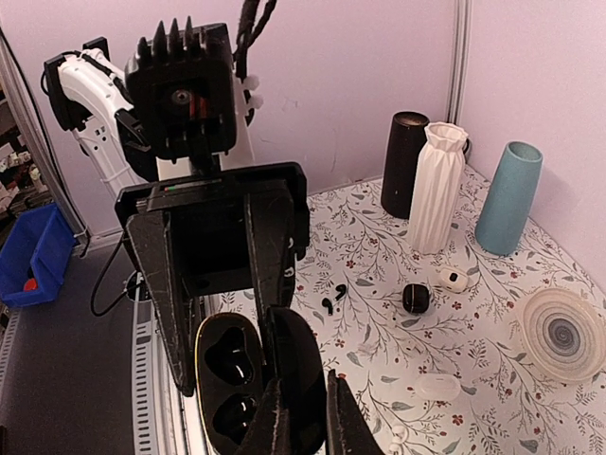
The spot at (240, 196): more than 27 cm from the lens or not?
No
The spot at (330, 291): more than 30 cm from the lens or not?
Yes
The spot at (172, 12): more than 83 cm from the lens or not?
No
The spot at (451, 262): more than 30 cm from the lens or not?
Yes
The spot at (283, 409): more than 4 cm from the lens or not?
Yes
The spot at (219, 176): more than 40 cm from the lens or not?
No
